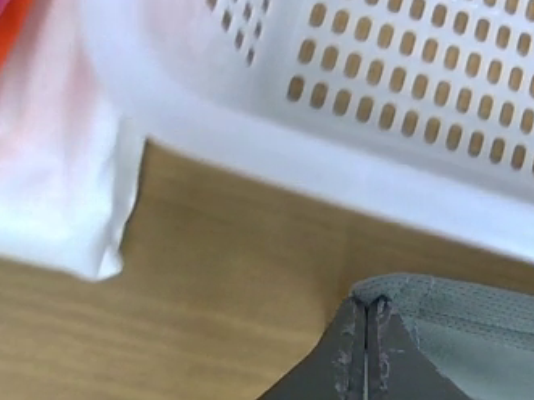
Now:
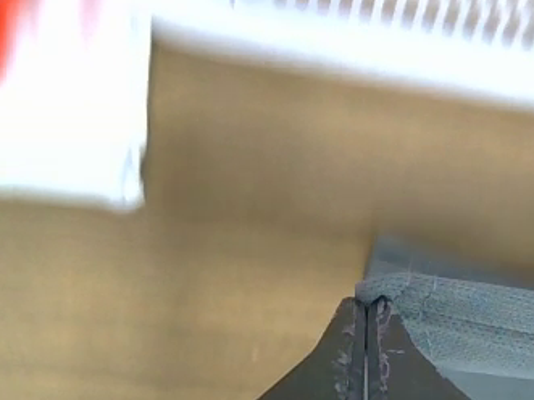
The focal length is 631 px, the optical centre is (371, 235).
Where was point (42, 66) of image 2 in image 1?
[27, 137]
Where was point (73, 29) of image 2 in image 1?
[66, 100]
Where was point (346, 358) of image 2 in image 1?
on the gripper
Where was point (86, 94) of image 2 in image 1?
[71, 172]
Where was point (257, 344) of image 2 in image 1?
out of view
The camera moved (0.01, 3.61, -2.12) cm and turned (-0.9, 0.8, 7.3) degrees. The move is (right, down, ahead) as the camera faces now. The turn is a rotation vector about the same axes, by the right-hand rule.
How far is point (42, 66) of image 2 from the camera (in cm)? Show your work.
In image 1: (27, 137)
Lens distortion: small
Corrected for the turn = (27, 137) rotated by (0.9, -0.8, -7.3) degrees = (4, 172)
Shift in y = 172 − 66 = 106 px
Pixels from centre = 172 − 235 = -63 px
Depth = (focal length × move down − pixels from centre × move ahead) / shift = (631 × 3.61 − (-63) × (-2.12)) / 106 = (2277.91 − 133.56) / 106 = 2144.35 / 106 = 20.2 cm
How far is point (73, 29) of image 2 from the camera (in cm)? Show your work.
In image 1: (66, 100)
Lens distortion: small
Corrected for the turn = (66, 100) rotated by (0.9, -0.8, -7.3) degrees = (39, 130)
Shift in y = 130 − 29 = 101 px
Pixels from centre = 130 − 235 = -105 px
Depth = (focal length × move down − pixels from centre × move ahead) / shift = (631 × 3.61 − (-105) × (-2.12)) / 101 = (2277.91 − 222.6) / 101 = 2055.31 / 101 = 20.3 cm
